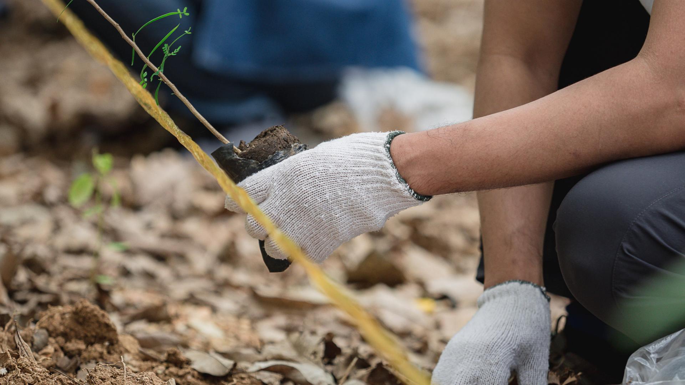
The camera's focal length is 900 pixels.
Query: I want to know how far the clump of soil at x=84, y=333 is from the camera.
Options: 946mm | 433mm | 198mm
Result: 946mm
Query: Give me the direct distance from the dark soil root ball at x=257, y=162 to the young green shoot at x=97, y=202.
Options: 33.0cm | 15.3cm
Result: 33.0cm
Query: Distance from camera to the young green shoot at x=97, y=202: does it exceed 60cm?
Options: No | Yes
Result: Yes
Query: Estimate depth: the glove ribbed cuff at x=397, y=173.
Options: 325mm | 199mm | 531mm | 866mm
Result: 866mm
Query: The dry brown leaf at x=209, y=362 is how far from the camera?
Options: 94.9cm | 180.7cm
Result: 94.9cm
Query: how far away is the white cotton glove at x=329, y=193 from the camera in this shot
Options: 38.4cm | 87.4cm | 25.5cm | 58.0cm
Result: 87.4cm
